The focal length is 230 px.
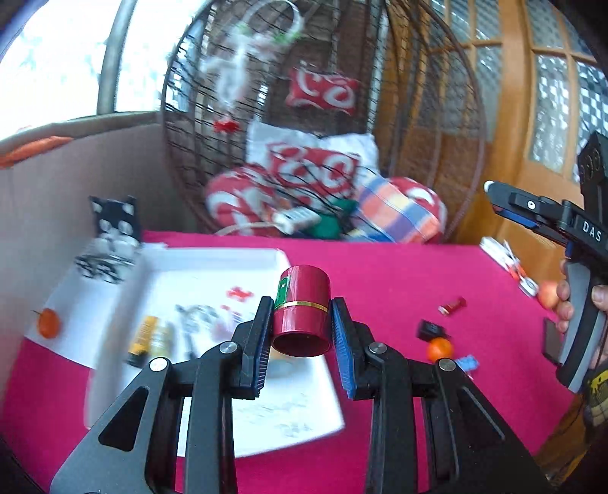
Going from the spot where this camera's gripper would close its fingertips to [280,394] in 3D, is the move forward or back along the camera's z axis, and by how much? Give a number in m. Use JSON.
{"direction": "forward", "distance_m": 0.095}

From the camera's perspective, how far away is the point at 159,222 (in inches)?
30.93

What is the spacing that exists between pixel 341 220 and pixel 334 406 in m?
0.57

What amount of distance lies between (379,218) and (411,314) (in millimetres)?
404

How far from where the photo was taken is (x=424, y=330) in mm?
316

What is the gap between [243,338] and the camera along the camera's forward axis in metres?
0.08

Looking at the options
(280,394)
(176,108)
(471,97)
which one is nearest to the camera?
(280,394)

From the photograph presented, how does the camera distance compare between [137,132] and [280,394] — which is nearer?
[280,394]

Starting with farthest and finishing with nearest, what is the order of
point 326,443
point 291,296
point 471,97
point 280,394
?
point 471,97, point 280,394, point 326,443, point 291,296

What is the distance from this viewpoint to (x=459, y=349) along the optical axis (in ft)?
0.98

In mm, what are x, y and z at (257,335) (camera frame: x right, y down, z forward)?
(-16, 33, 83)

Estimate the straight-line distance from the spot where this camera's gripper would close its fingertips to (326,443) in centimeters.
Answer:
18.2

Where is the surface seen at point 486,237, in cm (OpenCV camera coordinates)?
(67.1, -4.2, 64.4)

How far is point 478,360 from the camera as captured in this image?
0.28 metres

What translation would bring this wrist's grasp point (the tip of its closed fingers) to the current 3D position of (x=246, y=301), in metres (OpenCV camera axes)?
(-0.083, 0.046, 0.215)

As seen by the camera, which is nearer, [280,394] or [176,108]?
[280,394]

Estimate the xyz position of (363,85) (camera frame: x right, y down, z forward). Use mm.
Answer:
(291, -759, 859)

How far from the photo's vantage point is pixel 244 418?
19.4 centimetres

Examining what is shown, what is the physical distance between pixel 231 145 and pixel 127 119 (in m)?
0.43

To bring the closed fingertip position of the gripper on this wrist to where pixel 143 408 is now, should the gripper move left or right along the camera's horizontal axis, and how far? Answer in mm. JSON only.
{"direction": "left", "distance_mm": 49}

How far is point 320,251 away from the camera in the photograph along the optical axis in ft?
1.65

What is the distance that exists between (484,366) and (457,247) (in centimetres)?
44.8

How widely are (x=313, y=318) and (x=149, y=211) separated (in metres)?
0.81

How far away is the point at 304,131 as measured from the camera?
1017 mm

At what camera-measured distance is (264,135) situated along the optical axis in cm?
88.6

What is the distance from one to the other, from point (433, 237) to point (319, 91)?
75.4 cm

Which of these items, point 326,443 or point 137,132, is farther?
point 137,132
